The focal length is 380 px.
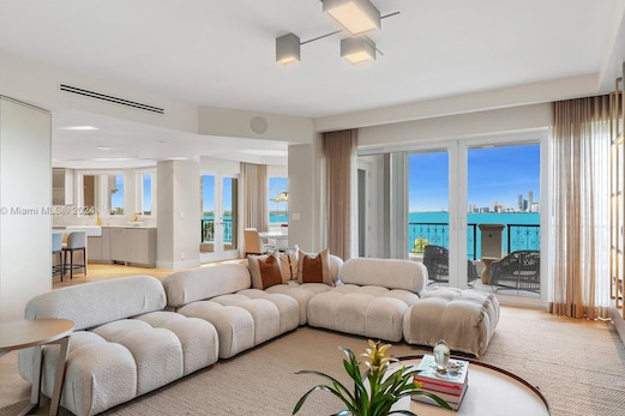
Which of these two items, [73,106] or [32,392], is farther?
[73,106]

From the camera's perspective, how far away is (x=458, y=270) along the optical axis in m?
5.42

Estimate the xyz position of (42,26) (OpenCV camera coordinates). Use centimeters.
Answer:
(-211, -142, 311)

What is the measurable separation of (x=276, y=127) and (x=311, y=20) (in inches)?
120

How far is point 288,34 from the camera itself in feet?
10.4

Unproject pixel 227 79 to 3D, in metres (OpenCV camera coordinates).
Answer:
(-0.94, -1.43, 4.32)

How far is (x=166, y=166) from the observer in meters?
8.27

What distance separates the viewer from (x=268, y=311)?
3.53 metres

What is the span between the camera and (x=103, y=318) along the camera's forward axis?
2977mm

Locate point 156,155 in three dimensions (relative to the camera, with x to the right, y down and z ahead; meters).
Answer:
(-3.00, -1.02, 7.54)

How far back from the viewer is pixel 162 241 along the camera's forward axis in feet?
27.3

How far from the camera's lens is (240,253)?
32.9 feet

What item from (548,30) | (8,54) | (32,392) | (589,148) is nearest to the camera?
(32,392)

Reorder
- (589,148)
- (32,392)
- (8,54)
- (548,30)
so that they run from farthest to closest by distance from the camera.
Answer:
(589,148) → (8,54) → (548,30) → (32,392)

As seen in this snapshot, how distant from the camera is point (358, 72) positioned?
411 cm

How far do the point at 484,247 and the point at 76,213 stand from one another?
9.31 m

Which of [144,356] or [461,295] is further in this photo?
[461,295]

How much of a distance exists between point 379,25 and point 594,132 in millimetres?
3199

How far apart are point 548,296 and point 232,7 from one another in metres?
4.72

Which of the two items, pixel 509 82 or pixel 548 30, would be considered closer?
pixel 548 30

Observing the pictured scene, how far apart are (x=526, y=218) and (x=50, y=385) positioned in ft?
17.2

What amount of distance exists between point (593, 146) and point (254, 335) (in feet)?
14.0

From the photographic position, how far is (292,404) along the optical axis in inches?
97.8
